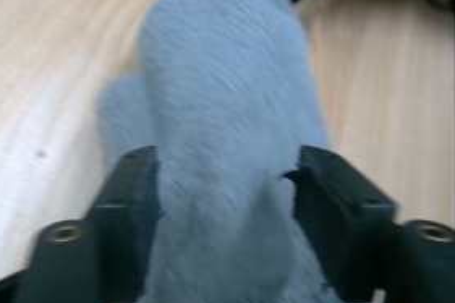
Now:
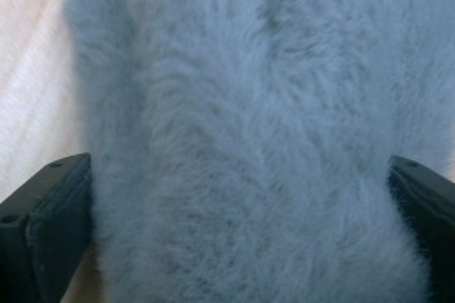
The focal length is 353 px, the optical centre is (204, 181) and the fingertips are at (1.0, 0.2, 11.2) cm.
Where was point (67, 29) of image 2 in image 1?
[101, 121]
